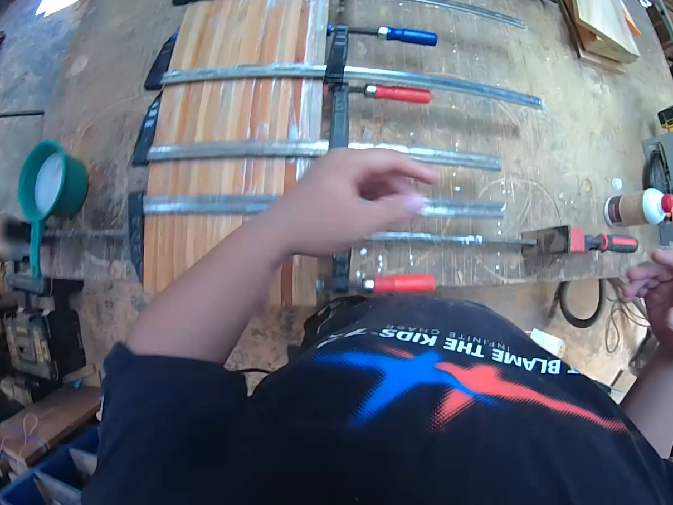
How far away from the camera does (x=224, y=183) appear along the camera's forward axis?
489 millimetres

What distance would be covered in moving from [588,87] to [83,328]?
230.4cm

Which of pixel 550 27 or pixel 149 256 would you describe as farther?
pixel 550 27

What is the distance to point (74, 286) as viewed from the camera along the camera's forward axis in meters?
1.384

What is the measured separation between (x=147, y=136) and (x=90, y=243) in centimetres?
27.8

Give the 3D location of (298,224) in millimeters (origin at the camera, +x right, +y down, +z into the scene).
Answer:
(-31, -23, 277)

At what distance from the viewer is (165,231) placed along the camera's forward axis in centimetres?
48.2

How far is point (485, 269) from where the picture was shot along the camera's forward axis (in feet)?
1.921

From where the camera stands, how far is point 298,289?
48.5cm

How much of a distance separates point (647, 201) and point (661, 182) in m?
0.232

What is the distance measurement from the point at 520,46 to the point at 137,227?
0.853 m

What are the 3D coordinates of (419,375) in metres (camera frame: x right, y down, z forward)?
(0.059, 0.089, 0.231)

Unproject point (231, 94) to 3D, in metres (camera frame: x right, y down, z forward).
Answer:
(-0.172, -0.250, 0.491)

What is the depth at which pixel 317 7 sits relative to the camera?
0.496 metres

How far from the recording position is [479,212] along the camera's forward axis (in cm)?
48.8

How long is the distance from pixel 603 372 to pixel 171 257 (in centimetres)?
216.8

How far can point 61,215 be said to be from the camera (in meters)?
0.567

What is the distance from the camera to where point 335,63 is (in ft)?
1.578

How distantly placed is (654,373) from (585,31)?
0.775 metres

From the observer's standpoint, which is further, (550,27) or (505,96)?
(550,27)
